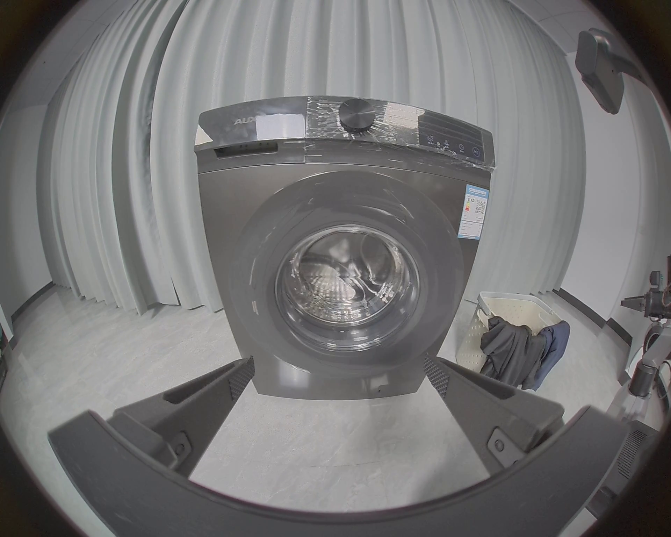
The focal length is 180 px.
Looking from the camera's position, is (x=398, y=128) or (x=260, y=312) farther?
(x=260, y=312)

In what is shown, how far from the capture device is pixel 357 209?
0.28 meters

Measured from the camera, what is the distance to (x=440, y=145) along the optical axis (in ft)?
0.82

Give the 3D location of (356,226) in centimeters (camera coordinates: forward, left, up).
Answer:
(30.1, -3.7, 7.0)

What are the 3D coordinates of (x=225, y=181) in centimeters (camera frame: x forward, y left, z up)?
(27.6, 19.5, 15.4)

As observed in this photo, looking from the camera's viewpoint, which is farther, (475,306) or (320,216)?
(475,306)

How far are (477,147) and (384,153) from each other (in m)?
0.20

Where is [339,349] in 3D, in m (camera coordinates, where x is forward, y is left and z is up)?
(0.417, -0.010, -0.195)

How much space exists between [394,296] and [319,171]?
0.29 metres

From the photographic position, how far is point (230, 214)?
301 millimetres

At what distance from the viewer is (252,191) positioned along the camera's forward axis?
285 mm

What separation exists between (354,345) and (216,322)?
0.87 meters

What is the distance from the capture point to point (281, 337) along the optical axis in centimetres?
38.7

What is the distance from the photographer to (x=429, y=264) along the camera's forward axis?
32.1 centimetres

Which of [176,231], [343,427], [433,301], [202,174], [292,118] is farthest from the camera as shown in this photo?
[176,231]

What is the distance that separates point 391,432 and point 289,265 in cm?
61.1

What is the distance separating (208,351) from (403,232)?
93.5 centimetres

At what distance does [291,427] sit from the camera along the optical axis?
464 mm

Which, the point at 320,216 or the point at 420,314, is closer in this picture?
the point at 320,216

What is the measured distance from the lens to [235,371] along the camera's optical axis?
0.08m

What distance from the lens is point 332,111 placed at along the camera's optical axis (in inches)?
9.27

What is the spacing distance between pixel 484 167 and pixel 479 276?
1.08 metres

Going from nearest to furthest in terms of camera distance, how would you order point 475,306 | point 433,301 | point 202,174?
point 202,174
point 433,301
point 475,306
